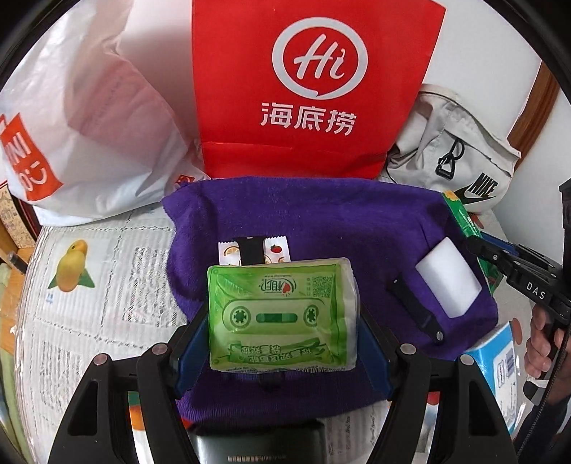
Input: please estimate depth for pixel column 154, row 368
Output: The depth is 57 mm.
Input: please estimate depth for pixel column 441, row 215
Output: The depth is 251 mm.
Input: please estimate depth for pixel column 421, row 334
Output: The depth is 177 mm.
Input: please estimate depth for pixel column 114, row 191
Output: The depth is 166 mm.
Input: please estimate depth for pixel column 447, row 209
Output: The depth is 249 mm.
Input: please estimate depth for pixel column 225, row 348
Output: The depth is 89 mm.
